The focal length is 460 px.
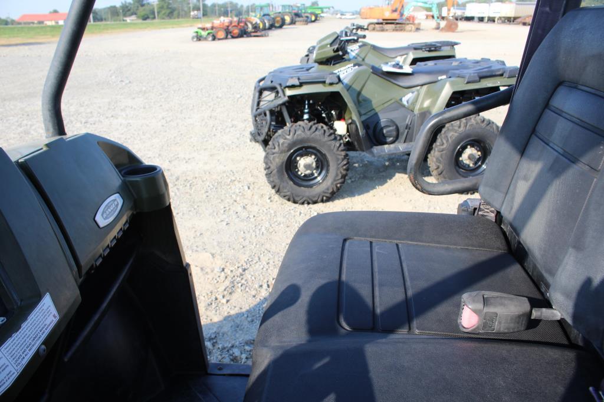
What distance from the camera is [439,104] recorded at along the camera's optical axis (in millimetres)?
4195

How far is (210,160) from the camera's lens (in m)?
5.30

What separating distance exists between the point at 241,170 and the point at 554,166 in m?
3.88

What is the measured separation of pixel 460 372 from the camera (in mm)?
1017

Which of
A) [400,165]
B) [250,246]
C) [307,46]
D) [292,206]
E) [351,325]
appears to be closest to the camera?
[351,325]

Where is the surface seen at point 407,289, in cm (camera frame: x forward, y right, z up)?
(134, 30, -26)

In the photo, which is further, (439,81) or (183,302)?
(439,81)

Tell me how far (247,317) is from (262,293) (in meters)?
0.24

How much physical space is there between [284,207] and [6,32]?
34.2 m

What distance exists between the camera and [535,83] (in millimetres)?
1480

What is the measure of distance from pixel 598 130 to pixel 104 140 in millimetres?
1225

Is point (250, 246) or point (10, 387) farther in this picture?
point (250, 246)

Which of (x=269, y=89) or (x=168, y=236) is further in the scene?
(x=269, y=89)

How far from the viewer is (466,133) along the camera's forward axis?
4.08 metres

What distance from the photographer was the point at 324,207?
4.05m

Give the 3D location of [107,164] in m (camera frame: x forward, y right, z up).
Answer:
(1.10, -0.46, 0.09)

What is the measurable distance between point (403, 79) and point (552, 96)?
3115 millimetres

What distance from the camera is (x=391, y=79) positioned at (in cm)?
441

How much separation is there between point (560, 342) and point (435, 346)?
33 cm

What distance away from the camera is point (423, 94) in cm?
436

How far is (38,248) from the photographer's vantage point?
2.48 ft

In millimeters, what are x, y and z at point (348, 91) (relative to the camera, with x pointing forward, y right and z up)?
(4332, 437, 1020)

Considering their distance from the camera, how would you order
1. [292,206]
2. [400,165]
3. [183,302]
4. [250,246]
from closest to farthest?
[183,302]
[250,246]
[292,206]
[400,165]
